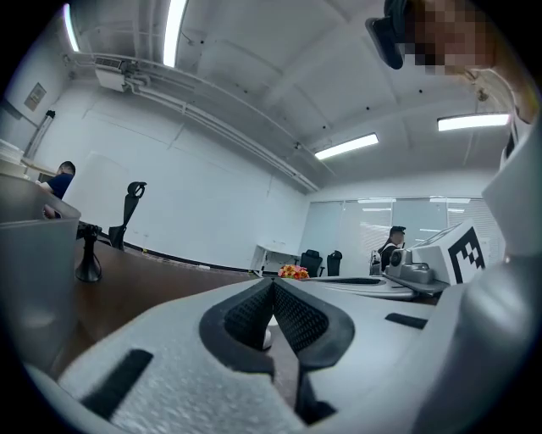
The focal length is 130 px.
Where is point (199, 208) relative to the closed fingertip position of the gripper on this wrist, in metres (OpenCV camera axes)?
(-1.445, -0.228, 2.271)

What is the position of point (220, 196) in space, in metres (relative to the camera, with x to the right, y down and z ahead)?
(-1.073, -0.440, 2.614)

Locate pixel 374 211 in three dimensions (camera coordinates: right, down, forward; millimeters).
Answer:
(2193, -111, 2262)

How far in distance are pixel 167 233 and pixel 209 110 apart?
270.0 cm

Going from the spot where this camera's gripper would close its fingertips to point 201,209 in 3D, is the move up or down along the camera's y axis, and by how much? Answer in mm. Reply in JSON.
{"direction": "up", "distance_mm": 194}

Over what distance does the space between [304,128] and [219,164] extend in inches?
88.22

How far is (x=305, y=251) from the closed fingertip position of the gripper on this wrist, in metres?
3.54

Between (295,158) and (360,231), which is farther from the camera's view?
(295,158)

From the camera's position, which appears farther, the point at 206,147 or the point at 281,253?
the point at 281,253

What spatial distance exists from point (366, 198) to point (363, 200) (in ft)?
0.25

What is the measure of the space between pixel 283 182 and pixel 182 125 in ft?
9.37

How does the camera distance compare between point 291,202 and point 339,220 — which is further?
point 291,202

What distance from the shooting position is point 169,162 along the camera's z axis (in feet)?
6.58

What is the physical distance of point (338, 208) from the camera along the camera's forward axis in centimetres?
300.3

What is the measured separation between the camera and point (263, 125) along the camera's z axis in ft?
8.34

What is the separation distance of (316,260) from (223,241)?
2156 millimetres

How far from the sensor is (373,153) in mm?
2501

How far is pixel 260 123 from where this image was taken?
2559 mm

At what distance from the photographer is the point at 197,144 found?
228.7 cm

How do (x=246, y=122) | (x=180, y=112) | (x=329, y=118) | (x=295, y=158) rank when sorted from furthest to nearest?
(x=295, y=158) → (x=246, y=122) → (x=329, y=118) → (x=180, y=112)

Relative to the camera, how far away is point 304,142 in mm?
3109

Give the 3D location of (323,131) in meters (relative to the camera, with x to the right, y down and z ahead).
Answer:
(1.270, -2.065, 2.643)

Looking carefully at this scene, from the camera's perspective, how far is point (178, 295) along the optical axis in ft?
1.14

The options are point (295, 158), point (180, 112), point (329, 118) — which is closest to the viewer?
point (180, 112)

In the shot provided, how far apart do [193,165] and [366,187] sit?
3812 millimetres

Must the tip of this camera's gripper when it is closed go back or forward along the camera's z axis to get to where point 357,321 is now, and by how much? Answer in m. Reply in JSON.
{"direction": "back", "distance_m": 0.068}

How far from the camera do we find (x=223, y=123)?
200.3 cm
